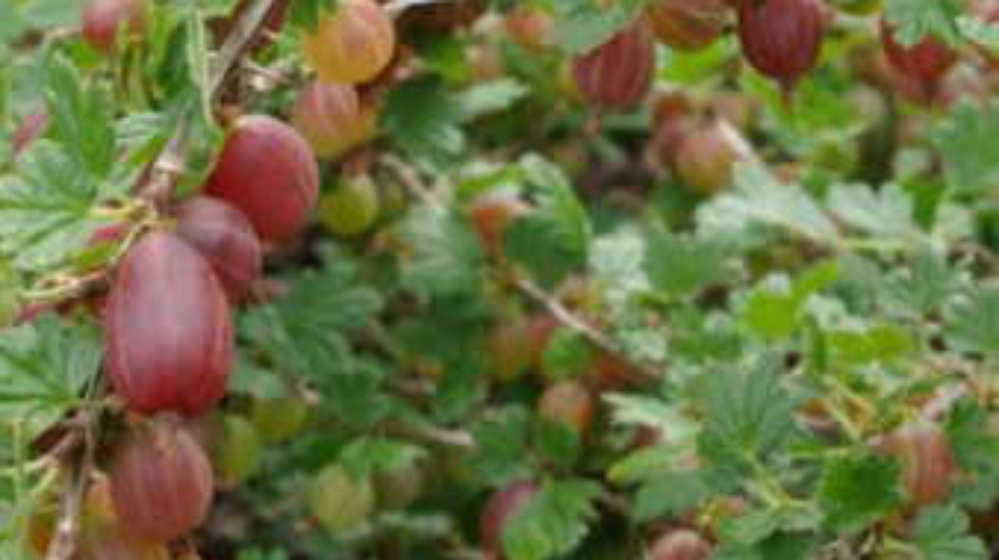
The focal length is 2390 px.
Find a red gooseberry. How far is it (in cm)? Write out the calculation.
Pixel: (169, 328)
Edge pixels: (157, 231), (175, 411)
Size in the image = sqrt((175 - 157)**2 + (411 - 231)**2) = 181 px
True size ~ 2.7 cm
Depth = focal length * true size / size in the image = 2390 * 2.7 / 181 = 35.7 cm
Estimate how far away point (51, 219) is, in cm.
36.6
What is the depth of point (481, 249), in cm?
54.8
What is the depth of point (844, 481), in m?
0.435
